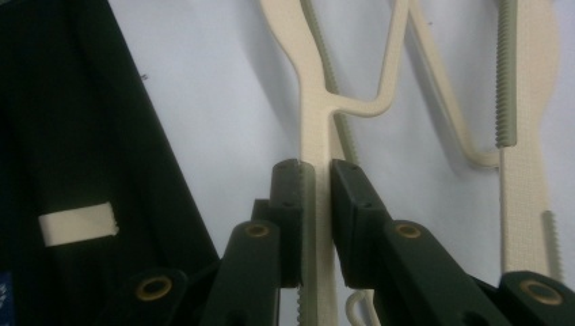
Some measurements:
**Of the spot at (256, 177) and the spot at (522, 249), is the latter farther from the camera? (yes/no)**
No.

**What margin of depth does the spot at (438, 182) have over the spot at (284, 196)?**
My estimate is 60 mm.

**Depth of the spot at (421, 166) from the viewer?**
About 140 mm.

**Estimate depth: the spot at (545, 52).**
Maybe 130 mm.

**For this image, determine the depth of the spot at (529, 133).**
Roughly 114 mm from the viewpoint.

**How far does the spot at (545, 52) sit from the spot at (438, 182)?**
Around 73 mm.

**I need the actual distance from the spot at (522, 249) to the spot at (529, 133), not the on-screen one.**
I get 46 mm.

